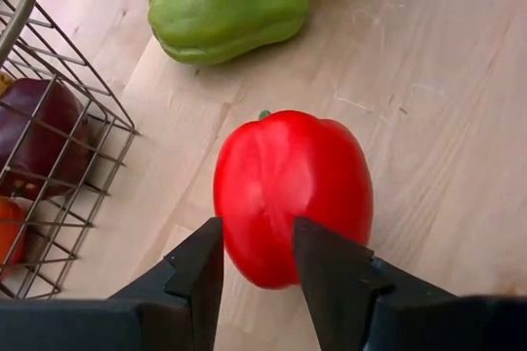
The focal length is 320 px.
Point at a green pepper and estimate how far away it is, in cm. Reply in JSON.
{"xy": [207, 30], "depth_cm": 19.2}
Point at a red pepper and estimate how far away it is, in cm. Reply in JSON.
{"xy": [292, 171], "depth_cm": 12.9}
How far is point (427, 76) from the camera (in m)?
0.19
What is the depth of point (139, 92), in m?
0.25
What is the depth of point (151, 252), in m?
0.22
